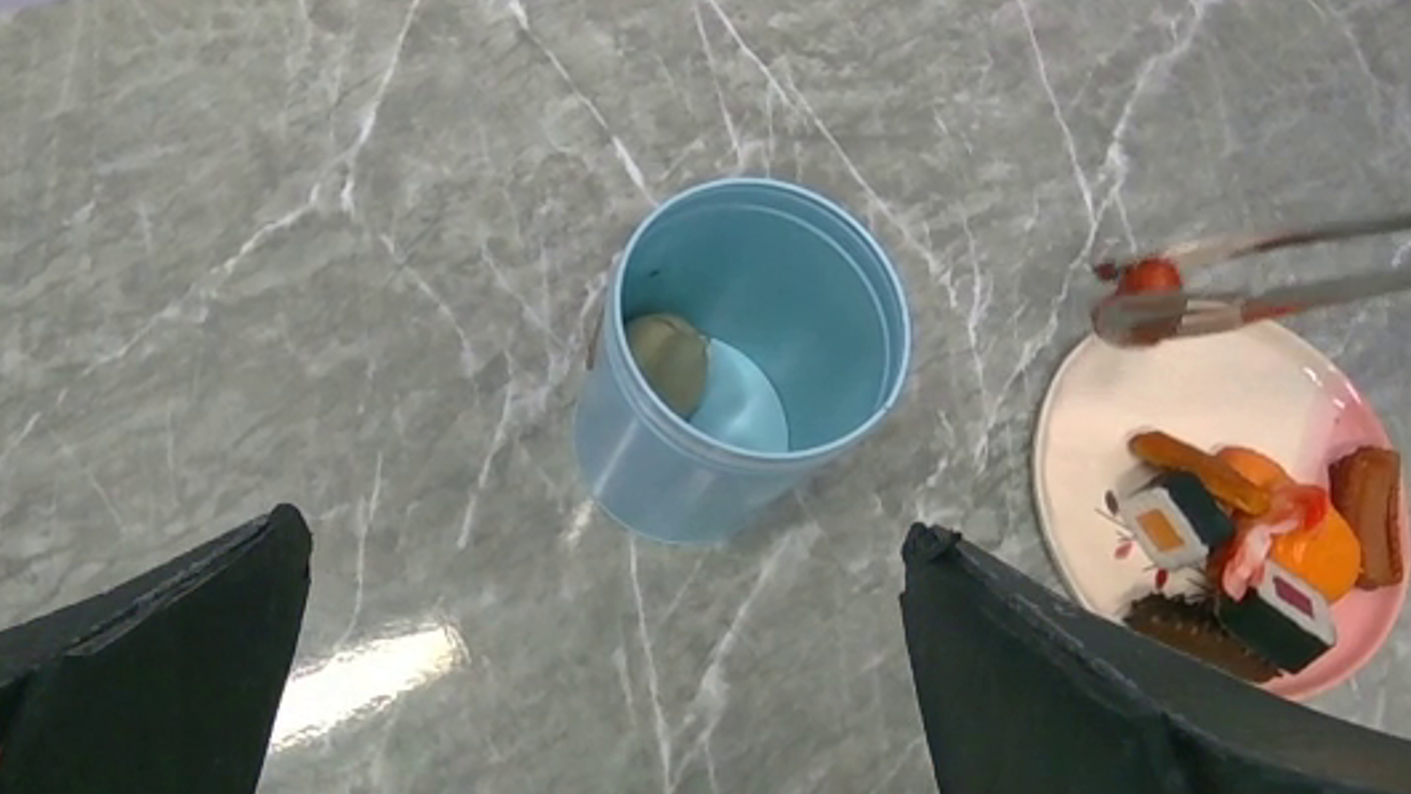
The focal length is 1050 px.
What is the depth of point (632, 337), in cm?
45.5
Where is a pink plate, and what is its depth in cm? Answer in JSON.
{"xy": [1260, 387], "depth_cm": 55.6}
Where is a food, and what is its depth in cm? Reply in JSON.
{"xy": [1367, 478], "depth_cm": 53.0}
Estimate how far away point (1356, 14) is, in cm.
66.1
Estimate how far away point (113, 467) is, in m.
0.46
